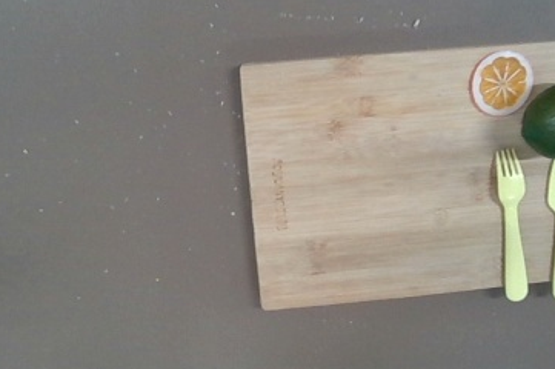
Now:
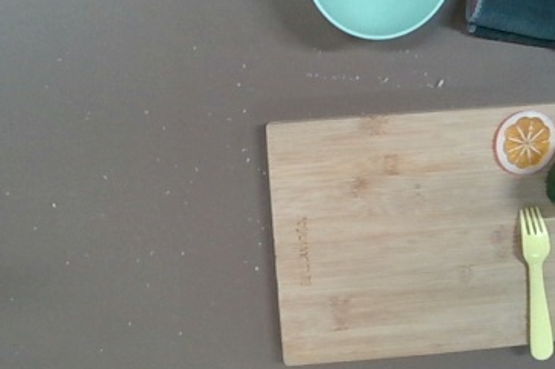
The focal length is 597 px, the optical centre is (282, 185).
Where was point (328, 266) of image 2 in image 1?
[304, 210]
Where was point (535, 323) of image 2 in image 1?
[510, 265]
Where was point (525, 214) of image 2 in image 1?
[500, 156]
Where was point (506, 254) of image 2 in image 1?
[482, 196]
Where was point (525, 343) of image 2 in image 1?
[499, 285]
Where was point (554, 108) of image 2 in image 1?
[531, 48]
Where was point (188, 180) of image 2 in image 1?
[161, 124]
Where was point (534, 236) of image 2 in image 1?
[509, 178]
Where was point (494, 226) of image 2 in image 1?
[470, 169]
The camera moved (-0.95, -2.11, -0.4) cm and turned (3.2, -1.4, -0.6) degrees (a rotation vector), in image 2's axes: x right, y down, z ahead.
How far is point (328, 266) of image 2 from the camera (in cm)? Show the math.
Same point in image 1: (304, 210)
Lens distortion: small
Without the rotation = (304, 210) rotated by (-3.2, 1.4, 0.6) degrees = (318, 244)
Shift in y = 244 − 266 = -22 px
Pixels from centre = 244 − 185 = 59 px
Depth = (focal length × move down − pixels from centre × move ahead) ÷ shift = (597 × (-2.11) − 59 × (-0.4)) ÷ (-22) = (-1259.67 − (-23.6)) ÷ (-22) = -1236.07 ÷ (-22) = 56.2 cm
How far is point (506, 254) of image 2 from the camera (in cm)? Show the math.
Same point in image 1: (482, 196)
Lens distortion: small
Without the rotation = (482, 196) rotated by (-3.2, 1.4, 0.6) degrees = (499, 232)
Shift in y = 232 − 254 = -22 px
Pixels from centre = 232 − 185 = 47 px
Depth = (focal length × move down − pixels from centre × move ahead) ÷ shift = (597 × (-2.11) − 47 × (-0.4)) ÷ (-22) = (-1259.67 − (-18.8)) ÷ (-22) = -1240.87 ÷ (-22) = 56.4 cm
